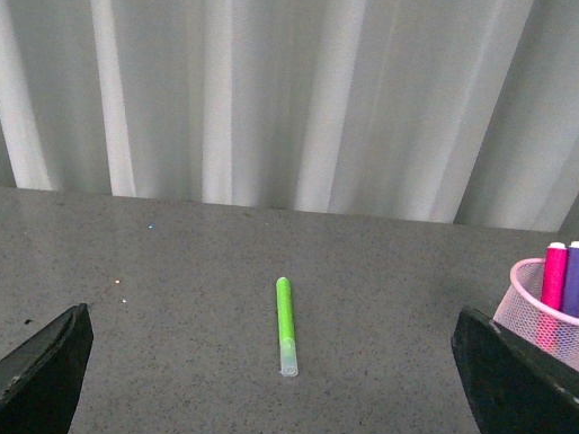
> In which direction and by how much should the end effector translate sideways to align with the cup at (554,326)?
right by 0.267 m
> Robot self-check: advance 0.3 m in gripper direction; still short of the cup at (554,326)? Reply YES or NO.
NO
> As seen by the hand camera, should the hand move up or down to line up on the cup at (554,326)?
down
